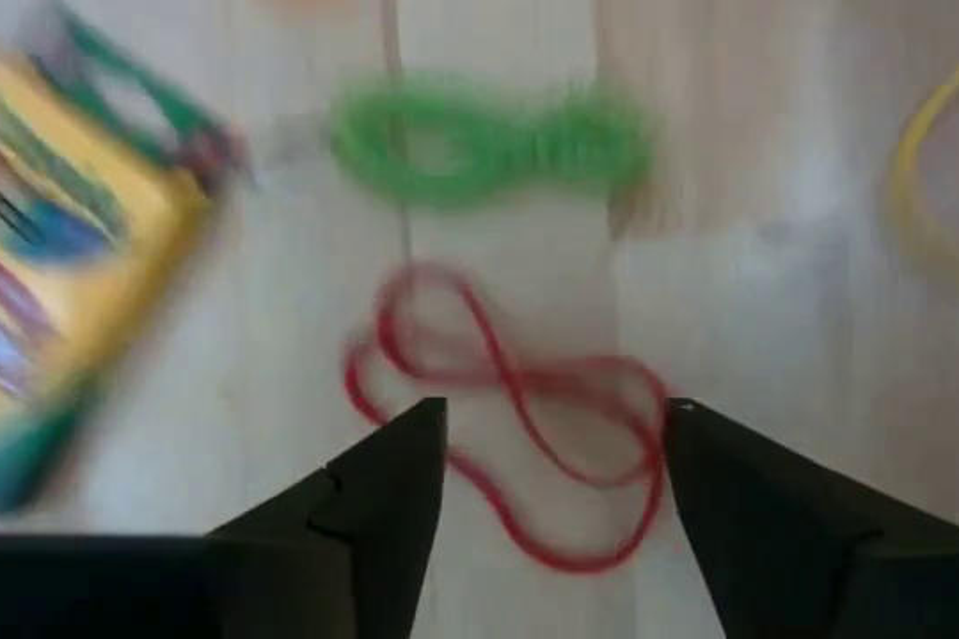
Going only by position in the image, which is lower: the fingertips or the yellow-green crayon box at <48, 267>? the fingertips
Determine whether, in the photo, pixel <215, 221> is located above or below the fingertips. above
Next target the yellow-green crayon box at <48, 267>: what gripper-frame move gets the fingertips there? left by 0.119 m; up by 0.020 m; forward by 0.037 m
